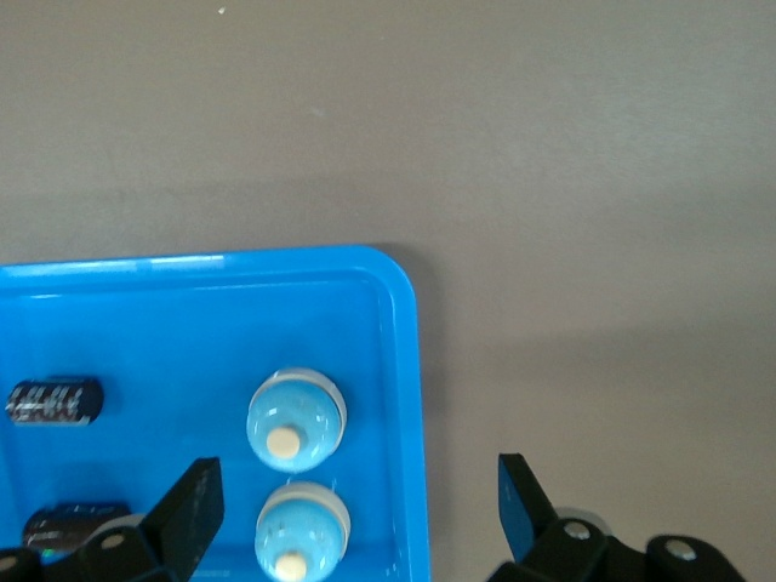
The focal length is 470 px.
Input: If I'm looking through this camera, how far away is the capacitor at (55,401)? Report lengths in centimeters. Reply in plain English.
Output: Looking through the camera, the capacitor at (55,401) is about 29.8 centimeters away.
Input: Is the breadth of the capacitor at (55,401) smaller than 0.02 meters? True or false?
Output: false
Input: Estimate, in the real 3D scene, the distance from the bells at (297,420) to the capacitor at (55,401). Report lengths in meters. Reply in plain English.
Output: The bells at (297,420) and the capacitor at (55,401) are 0.160 meters apart.
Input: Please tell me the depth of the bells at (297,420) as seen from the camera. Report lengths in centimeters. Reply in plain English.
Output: The camera sees the bells at (297,420) at a depth of 28.4 centimeters.
